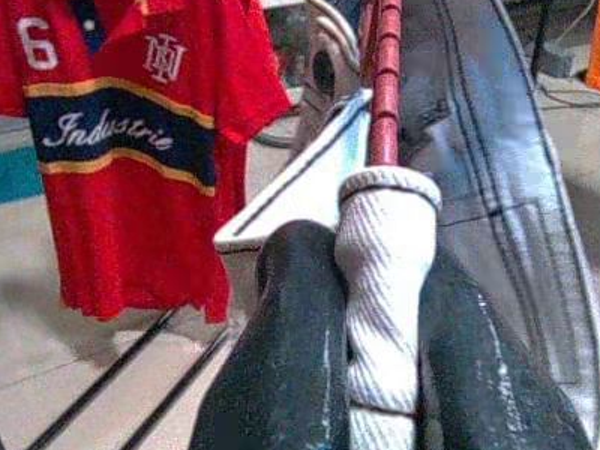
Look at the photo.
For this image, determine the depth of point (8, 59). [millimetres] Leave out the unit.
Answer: 871
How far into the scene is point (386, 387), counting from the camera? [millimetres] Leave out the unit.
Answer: 70
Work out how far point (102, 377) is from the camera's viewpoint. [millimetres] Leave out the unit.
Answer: 1130
